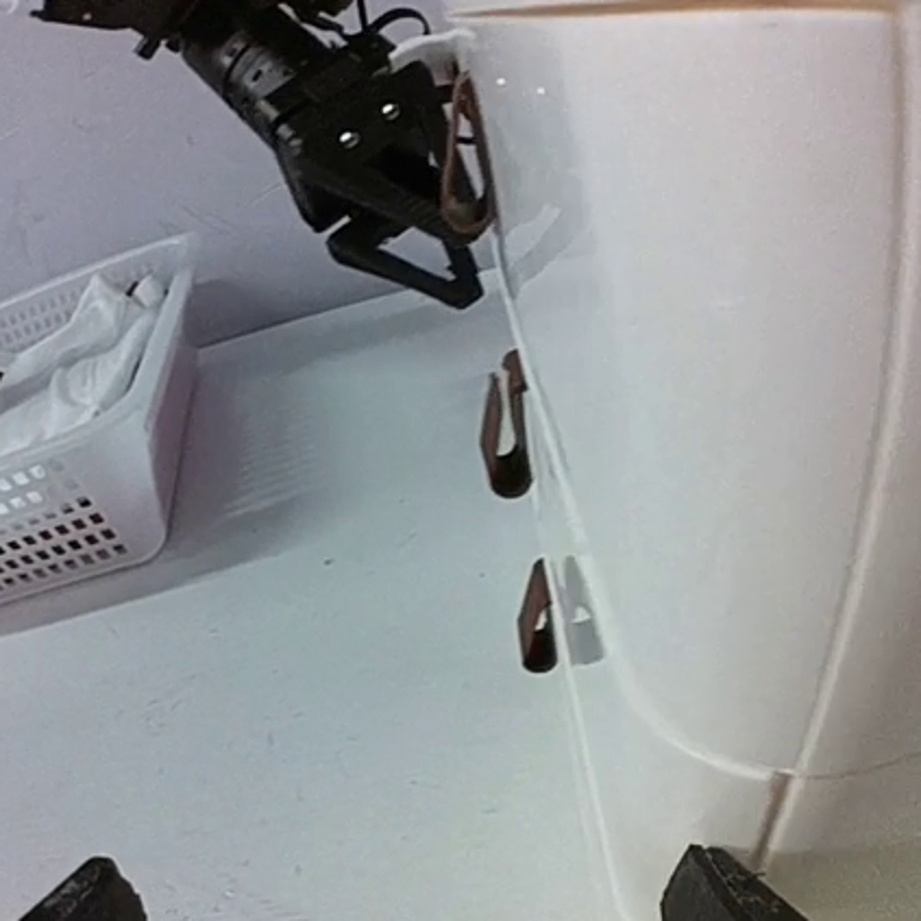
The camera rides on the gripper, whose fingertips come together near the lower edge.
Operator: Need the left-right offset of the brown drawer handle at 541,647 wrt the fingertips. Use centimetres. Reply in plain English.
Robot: I need to move sideways to line up with the brown drawer handle at 541,647, and the move is 5.4 cm to the right.
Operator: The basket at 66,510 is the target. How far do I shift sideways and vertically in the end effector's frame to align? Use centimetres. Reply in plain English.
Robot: The in-plane displacement from the gripper axis to the basket at 66,510 amounts to 17.1 cm to the left and 6.2 cm down.
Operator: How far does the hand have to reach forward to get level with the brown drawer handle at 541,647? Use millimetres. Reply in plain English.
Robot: Measured along the approach axis, the fingertips are short of the brown drawer handle at 541,647 by 177 mm.
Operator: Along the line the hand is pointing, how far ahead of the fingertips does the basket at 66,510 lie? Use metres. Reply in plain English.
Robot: Projected onto the approach axis, the distance from the fingertips to the basket at 66,510 comes to 0.262 m.
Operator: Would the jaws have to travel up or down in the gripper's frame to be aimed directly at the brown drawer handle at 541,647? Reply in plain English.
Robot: For pointing at the brown drawer handle at 541,647, the required vertical shift in the gripper's frame is down.
